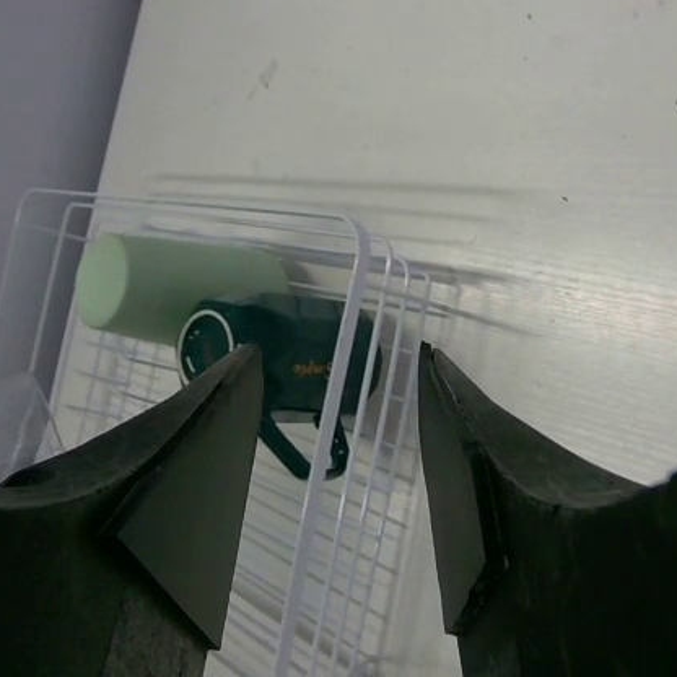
Which side, left or right, should the arm veer to deliberately nudge the pale green tumbler seen at (139, 285)? Format: JSON Answer: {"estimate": "left"}
If a hook dragged the pale green tumbler seen at (139, 285) horizontally until it reached the nearer side edge of the picture, would it move right or left? Format: JSON Answer: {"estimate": "left"}
